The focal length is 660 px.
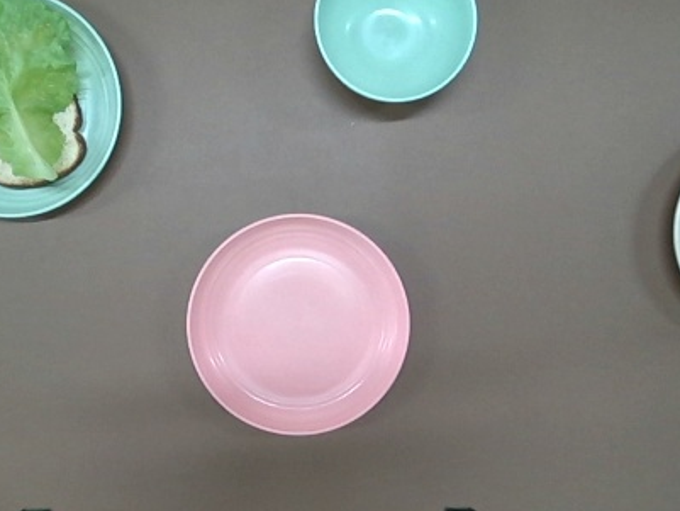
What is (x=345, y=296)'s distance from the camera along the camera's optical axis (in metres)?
0.597

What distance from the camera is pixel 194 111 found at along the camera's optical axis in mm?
592

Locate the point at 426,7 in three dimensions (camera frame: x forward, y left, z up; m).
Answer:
(0.589, -0.075, 0.217)

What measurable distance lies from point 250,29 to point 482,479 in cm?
46.5

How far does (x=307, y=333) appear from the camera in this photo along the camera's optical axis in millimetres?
596

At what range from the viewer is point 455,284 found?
24.09 inches

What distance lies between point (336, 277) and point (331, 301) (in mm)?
22

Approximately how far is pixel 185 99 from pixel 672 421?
0.539 meters

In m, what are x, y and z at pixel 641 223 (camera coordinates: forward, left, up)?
(0.621, -0.275, 0.029)

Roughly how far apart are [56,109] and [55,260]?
0.135m

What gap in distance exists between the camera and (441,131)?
0.607m

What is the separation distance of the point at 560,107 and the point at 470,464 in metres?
0.337

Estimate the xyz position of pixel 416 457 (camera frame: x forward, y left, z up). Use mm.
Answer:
(612, -70, -188)

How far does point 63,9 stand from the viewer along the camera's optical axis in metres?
0.568

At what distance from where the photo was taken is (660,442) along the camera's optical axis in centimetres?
62.6

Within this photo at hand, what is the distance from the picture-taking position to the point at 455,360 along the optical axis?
24.15 inches

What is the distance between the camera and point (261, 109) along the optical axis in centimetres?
59.6

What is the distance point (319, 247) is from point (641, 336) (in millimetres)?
310
